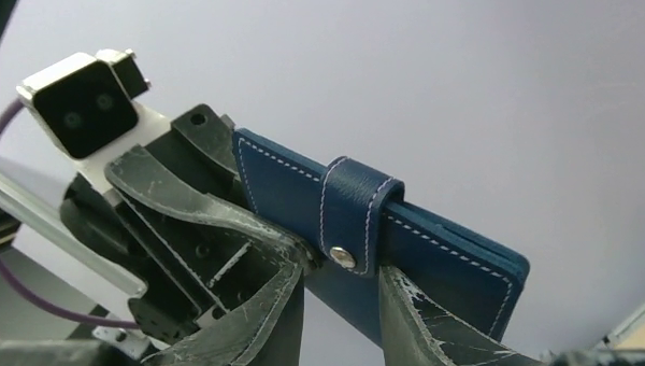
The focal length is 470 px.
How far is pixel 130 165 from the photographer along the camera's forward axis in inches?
8.94

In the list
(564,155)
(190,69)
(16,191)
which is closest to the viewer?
(564,155)

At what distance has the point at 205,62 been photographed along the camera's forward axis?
2.136 feet

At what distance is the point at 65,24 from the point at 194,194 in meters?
0.597

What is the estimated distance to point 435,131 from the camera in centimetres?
61.7

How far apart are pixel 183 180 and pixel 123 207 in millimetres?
34

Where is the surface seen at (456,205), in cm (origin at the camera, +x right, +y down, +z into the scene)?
(18.6, 3.1, 63.9)

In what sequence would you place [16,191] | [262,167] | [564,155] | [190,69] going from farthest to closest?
[16,191] > [190,69] > [564,155] > [262,167]

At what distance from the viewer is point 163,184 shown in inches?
8.65

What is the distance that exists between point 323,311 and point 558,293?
34.4 cm

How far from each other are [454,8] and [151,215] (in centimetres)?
48.1

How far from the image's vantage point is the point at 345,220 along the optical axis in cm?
14.1

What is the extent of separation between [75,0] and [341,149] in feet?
1.374

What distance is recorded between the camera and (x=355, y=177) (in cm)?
13.7

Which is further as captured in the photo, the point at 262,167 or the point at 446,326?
the point at 262,167

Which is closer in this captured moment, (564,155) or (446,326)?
(446,326)

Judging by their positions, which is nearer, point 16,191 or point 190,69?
point 190,69

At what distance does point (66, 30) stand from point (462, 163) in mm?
583

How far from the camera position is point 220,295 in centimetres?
22.2

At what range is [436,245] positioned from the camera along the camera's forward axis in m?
0.125

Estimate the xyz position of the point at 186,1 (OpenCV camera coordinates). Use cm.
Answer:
(-18.0, -24.0, 63.3)

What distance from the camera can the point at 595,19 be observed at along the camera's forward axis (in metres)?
0.544

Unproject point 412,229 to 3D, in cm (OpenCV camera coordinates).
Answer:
(2.5, 1.3, 12.8)
